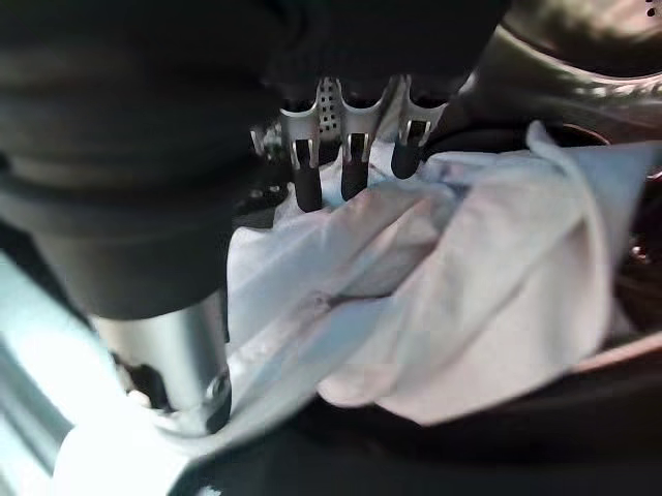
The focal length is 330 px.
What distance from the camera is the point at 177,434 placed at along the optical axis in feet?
0.30

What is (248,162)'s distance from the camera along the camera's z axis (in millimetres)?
63

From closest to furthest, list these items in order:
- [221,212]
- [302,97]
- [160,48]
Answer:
[160,48] < [221,212] < [302,97]

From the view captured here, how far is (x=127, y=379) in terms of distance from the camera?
0.08 m

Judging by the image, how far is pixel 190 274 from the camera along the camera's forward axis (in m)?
0.07

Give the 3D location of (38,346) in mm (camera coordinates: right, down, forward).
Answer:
(-170, 51, 200)

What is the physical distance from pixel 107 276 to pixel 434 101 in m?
0.11

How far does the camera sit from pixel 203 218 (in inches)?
2.41

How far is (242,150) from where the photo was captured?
0.06 meters

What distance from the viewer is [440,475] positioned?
125 mm

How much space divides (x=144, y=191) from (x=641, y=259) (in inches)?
7.55

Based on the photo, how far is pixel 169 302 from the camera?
0.07m

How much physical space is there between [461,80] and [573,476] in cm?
13.6

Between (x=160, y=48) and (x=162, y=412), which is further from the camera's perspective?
(x=162, y=412)

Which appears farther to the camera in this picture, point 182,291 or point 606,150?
point 606,150

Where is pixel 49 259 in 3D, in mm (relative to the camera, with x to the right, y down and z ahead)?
(-49, -1, 60)
